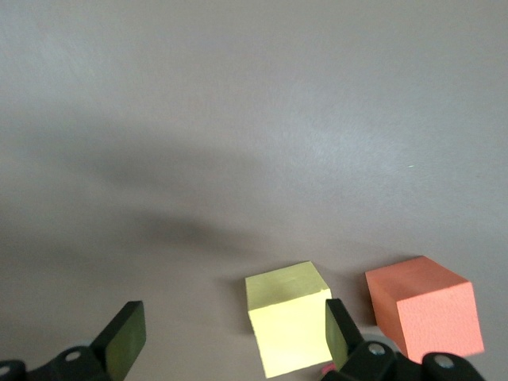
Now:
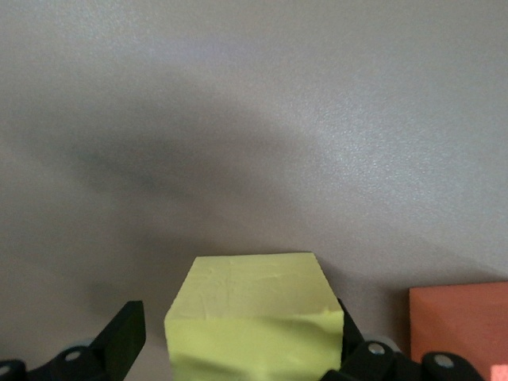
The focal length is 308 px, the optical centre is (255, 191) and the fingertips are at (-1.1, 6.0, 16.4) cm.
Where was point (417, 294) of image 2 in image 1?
[369, 275]
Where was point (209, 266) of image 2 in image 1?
[255, 281]
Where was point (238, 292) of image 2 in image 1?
[275, 291]
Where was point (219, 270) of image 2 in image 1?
[262, 282]
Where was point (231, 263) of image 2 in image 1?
[266, 277]
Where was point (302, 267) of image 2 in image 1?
[306, 270]
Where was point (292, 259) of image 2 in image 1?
[299, 266]
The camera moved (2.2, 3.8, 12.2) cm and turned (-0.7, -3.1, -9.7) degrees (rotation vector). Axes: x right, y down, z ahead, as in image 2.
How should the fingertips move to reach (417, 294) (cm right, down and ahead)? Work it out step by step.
In image 1: (369, 275)
Lens distortion: small
With the camera's turn undone = (369, 275) rotated by (0.7, 3.1, 9.7) degrees = (372, 292)
Shift in x = 372 - 417 = -45 px
Pixels from centre = 372 - 255 = 117 px
Depth = (focal length * move right - pixels from centre * move ahead) / shift = (308 * 2.2 - 117 * 12.2) / (-45) = (677.6 - 1427.4) / (-45) = -749.8 / (-45) = 16.7 cm
Right of the camera = (x - centre x) * depth / focal length = (417 - 255) * 16.7 / 308 = 8.8 cm
Down from the camera = (y - centre y) * depth / focal length = (294 - 191) * 16.7 / 308 = 5.6 cm
Offset = (right, down, depth) - fingertips = (8.8, 5.6, 16.7) - (-1.1, 6.0, 16.4) = (9.9, -0.4, 0.3) cm
Is that point where the fingertips would close? no
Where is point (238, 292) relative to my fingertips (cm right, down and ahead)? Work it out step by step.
In image 1: (275, 291)
Lens distortion: small
With the camera's turn undone = (275, 291) rotated by (0.7, 3.1, 9.7) degrees = (275, 291)
Shift in x = 275 - 238 = 37 px
Pixels from centre = 275 - 255 = 20 px
Depth = (focal length * move right - pixels from centre * move ahead) / shift = (308 * 2.2 - 20 * 12.2) / 37 = (677.6 - 244) / 37 = 433.6 / 37 = 11.7 cm
Right of the camera = (x - centre x) * depth / focal length = (238 - 255) * 11.7 / 308 = -0.6 cm
Down from the camera = (y - centre y) * depth / focal length = (292 - 191) * 11.7 / 308 = 3.8 cm
Offset = (right, down, depth) - fingertips = (-0.6, 3.8, 11.7) - (-1.1, 6.0, 16.4) = (0.5, -2.2, -4.7) cm
Is that point where the fingertips would close? no
